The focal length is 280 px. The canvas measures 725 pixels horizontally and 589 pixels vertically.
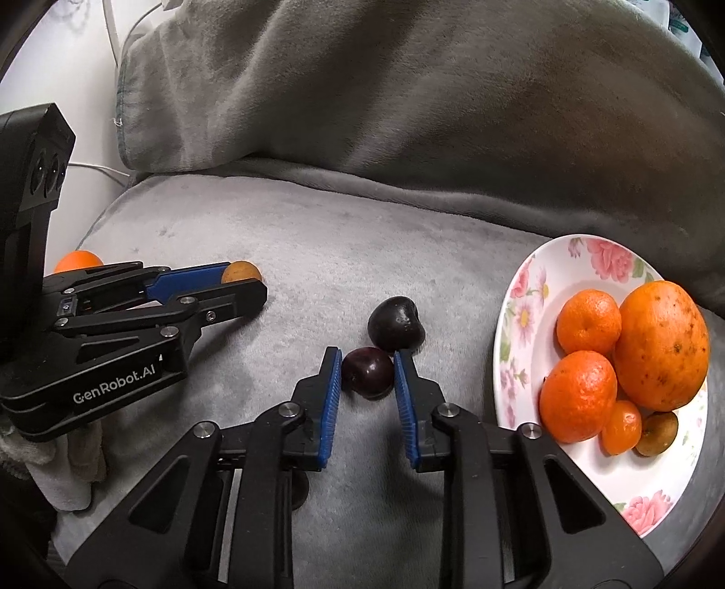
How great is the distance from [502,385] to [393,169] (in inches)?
6.51

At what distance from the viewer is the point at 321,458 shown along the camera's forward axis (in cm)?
6.6

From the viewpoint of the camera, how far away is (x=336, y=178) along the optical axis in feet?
0.699

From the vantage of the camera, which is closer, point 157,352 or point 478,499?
point 478,499

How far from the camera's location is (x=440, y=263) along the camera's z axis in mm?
161

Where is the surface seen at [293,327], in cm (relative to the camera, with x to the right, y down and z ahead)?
(-3.8, 2.2, 14.4)

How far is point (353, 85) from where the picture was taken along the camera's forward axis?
151 mm

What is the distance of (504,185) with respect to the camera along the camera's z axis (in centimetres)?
16.8

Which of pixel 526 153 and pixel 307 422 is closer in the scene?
pixel 307 422

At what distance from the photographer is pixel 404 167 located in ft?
0.624

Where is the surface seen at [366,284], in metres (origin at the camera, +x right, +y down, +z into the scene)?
(0.001, -0.001, 0.156)

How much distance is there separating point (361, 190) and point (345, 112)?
0.204ft

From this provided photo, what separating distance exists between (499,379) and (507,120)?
0.139 metres

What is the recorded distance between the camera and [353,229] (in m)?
0.182

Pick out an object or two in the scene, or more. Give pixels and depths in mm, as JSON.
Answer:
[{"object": "plum", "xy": [367, 373], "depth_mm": 113}]

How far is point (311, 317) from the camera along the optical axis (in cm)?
14.6

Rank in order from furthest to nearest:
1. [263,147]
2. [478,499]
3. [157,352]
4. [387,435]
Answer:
[263,147], [387,435], [157,352], [478,499]

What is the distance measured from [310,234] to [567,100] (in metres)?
0.184
